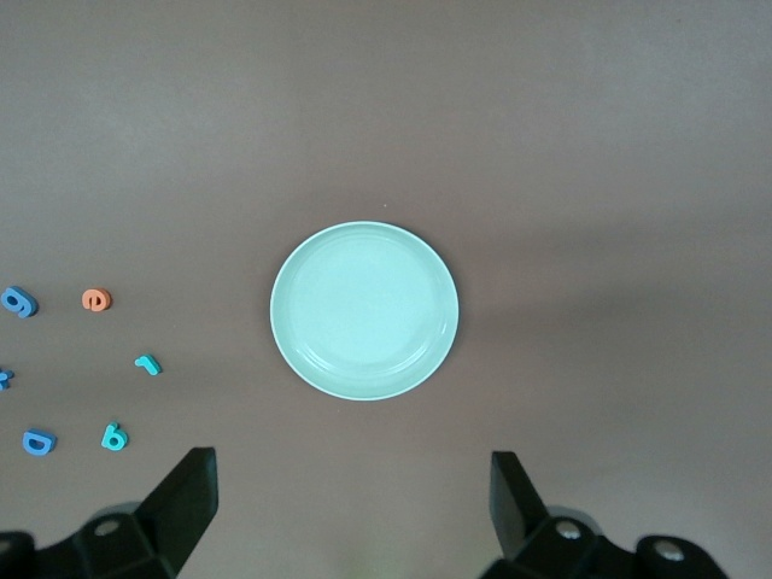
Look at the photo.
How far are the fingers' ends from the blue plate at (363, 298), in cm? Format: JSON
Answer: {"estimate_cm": 35.0}
